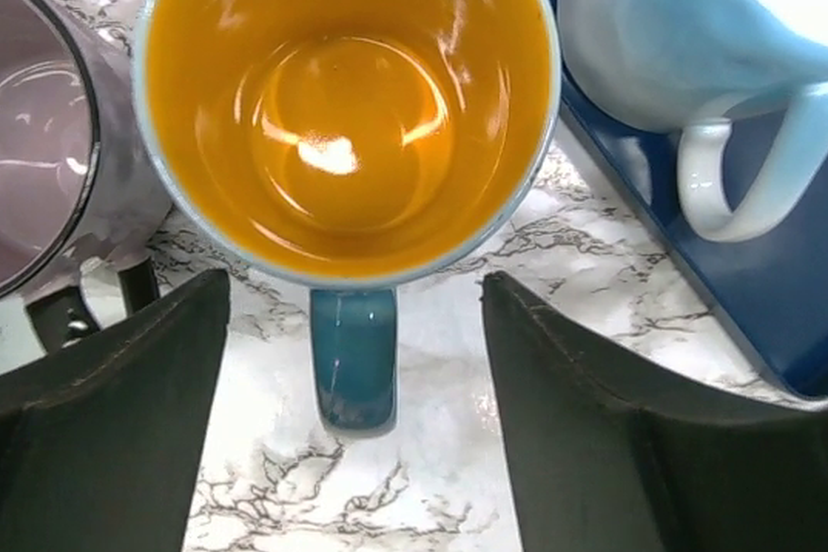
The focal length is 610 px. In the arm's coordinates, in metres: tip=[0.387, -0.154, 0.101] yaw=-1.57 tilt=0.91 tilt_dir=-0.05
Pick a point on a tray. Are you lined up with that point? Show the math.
Tray: pixel (788, 289)
Spot straight below the gripper: (354, 287)
Gap right in the picture ≈ 0.174 m
Gap up in the picture ≈ -0.009 m
Picture right, in the arm's axes = (cos(yaw), sin(yaw)) = (cos(-1.57), sin(-1.57)) = (0.001, -1.000)
Picture up, in the arm's axes = (-sin(yaw), cos(yaw)) = (1.000, 0.001)
Move = gap right * picture right + gap up * picture up = 0.174 * (0.001, -1.000) + (-0.009) * (1.000, 0.001) = (-0.009, -0.174) m
New position = tip + move = (0.387, -0.154) + (-0.009, -0.174) = (0.378, -0.328) m
Length of the move = sqrt((-0.009)^2 + (-0.174)^2) = 0.174 m
Lined up (within 0.02 m)? 0.174 >= 0.02, so no
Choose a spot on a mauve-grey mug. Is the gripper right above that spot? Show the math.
Mauve-grey mug: pixel (17, 171)
Spot straight below the gripper: (354, 287)
Gap right in the picture ≈ -0.126 m
Gap up in the picture ≈ 0.037 m
Picture right, in the arm's axes = (cos(yaw), sin(yaw)) = (cos(-1.57), sin(-1.57)) = (0.001, -1.000)
Picture up, in the arm's axes = (-sin(yaw), cos(yaw)) = (1.000, 0.001)
Move = gap right * picture right + gap up * picture up = -0.126 * (0.001, -1.000) + 0.037 * (1.000, 0.001) = (0.037, 0.126) m
New position = tip + move = (0.387, -0.154) + (0.037, 0.126) = (0.424, -0.028) m
Length of the move = sqrt(0.037^2 + 0.126^2) = 0.131 m
Lined up (within 0.02 m)? 0.131 >= 0.02, so no
